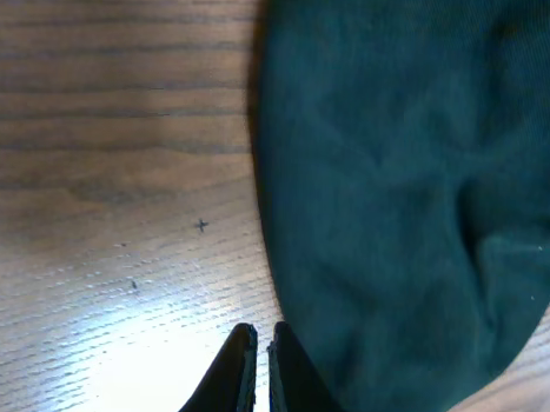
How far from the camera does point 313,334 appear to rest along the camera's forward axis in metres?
0.187

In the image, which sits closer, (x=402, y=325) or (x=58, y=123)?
(x=58, y=123)

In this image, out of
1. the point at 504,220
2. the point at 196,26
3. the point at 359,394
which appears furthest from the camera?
the point at 504,220

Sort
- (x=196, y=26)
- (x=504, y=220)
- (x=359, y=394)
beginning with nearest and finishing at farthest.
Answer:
(x=196, y=26), (x=359, y=394), (x=504, y=220)

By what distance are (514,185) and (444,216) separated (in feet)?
0.150

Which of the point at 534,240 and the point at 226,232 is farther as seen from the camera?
the point at 534,240

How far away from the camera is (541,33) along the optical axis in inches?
8.10

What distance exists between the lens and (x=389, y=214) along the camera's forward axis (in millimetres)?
199

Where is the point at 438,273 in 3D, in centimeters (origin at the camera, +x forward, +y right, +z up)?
(20.8, 8.7, -3.6)

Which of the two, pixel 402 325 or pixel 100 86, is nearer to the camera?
pixel 100 86

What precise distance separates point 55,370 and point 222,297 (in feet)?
0.238

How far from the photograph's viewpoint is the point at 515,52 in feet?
0.679

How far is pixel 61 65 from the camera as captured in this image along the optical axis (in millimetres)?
148

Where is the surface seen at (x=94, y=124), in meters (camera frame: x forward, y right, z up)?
(0.153, -0.074, 0.034)

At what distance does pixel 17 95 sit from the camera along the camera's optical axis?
14.2 centimetres

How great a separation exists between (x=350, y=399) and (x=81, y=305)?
0.452 ft

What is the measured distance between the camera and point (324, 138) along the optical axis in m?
0.185

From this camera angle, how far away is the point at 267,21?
181 millimetres

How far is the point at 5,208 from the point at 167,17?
10.4cm

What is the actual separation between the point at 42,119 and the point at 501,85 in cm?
22.4

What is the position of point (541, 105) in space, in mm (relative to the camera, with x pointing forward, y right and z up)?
(211, 143, 54)

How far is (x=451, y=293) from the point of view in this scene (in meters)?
0.209

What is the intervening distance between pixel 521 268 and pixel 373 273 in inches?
3.77
